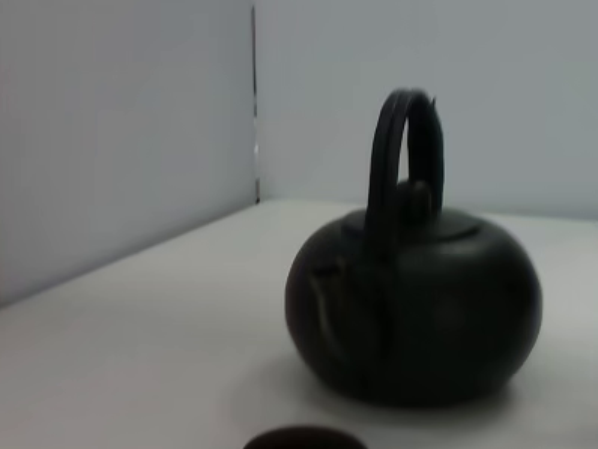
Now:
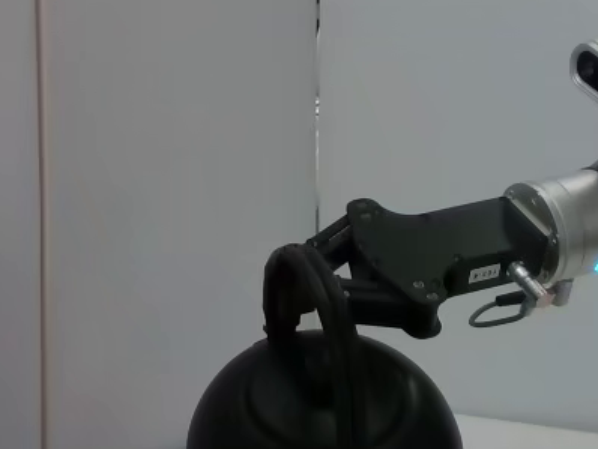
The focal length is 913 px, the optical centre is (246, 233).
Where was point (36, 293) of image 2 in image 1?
out of view
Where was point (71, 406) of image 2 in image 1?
[16, 206]
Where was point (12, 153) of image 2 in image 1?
out of view
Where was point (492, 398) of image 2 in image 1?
hidden
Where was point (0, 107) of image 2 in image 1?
out of view
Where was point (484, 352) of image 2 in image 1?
hidden
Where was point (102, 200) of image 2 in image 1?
out of view
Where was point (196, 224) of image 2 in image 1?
[130, 21]
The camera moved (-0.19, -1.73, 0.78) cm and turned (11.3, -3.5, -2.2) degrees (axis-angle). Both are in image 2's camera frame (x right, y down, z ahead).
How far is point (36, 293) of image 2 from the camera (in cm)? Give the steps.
Match in image 1: out of view, so can't triangulate
Depth: about 61.9 cm
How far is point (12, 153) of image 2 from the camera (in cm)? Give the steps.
Match in image 1: out of view, so can't triangulate
Depth: about 59.7 cm
